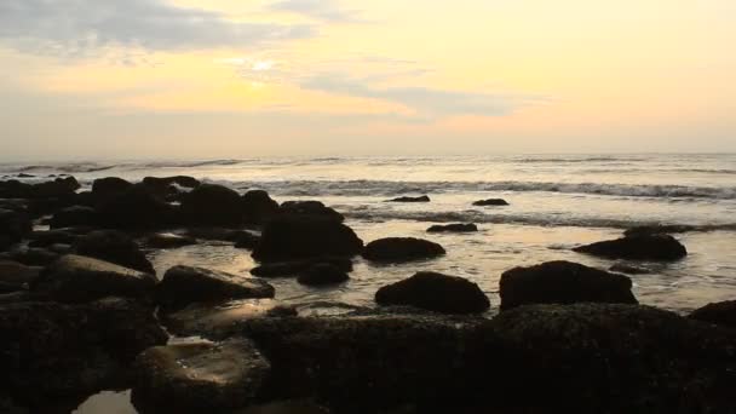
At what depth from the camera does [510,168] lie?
50812 mm

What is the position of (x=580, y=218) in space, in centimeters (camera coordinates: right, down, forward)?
(635, 34, 1908)

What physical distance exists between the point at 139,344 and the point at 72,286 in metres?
2.33

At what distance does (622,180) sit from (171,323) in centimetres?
3195

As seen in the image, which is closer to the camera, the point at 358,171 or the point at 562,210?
the point at 562,210

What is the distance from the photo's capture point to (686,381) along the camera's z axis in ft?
13.8

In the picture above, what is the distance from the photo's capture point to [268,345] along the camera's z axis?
516 cm

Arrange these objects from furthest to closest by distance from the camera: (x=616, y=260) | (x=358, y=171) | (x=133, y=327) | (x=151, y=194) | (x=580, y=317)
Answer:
(x=358, y=171)
(x=151, y=194)
(x=616, y=260)
(x=133, y=327)
(x=580, y=317)

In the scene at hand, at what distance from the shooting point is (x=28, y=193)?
2828 cm

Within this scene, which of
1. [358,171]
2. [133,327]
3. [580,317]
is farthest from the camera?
[358,171]

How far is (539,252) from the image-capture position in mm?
12797

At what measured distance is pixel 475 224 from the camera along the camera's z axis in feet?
57.0

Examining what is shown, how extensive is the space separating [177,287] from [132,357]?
87.5 inches

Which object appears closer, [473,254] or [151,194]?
[473,254]

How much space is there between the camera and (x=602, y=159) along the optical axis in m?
59.7

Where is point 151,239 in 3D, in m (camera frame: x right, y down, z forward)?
(-4.76, 0.71, 14.05)

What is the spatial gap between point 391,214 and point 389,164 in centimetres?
4604

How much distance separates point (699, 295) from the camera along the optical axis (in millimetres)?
8578

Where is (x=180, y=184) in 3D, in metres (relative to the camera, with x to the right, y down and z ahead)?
(-10.68, -1.28, 36.44)

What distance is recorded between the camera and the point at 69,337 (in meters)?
5.27

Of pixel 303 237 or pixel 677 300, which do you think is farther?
pixel 303 237

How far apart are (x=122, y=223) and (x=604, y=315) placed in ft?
50.5

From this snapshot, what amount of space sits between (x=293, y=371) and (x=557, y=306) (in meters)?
2.10
